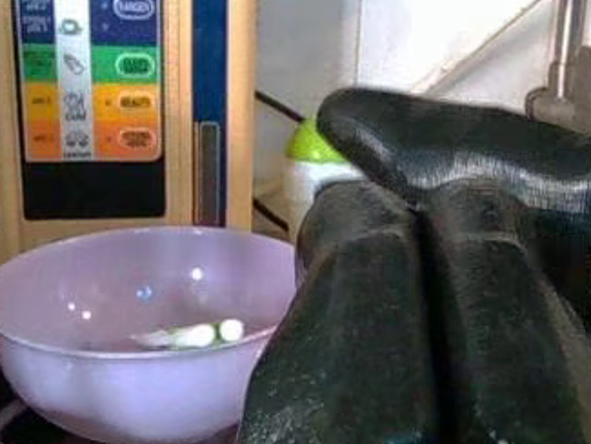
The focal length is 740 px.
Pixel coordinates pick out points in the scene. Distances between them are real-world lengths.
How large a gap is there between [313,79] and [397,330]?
51.7cm

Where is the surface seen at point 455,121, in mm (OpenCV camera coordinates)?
(34, -21, 153)

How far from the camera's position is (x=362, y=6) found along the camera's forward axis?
1.830ft

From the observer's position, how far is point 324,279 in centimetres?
7.1

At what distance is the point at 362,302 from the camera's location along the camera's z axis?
6.7 cm

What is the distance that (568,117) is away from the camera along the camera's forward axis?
0.546 metres

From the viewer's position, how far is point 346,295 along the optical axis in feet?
0.222

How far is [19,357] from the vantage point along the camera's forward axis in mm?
278

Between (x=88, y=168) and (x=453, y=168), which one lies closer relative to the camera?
(x=453, y=168)

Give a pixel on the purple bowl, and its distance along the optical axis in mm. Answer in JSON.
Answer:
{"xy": [117, 328], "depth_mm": 358}

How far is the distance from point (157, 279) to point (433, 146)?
0.253m

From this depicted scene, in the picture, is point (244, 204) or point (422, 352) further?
point (244, 204)

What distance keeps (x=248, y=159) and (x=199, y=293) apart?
0.275 ft

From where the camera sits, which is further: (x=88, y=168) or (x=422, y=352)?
(x=88, y=168)

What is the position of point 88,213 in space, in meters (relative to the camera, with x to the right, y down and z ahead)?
(-0.110, -0.005, 0.401)

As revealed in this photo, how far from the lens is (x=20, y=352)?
0.276 meters

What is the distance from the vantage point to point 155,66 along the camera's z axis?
38.4 centimetres

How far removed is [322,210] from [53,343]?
26.9 centimetres
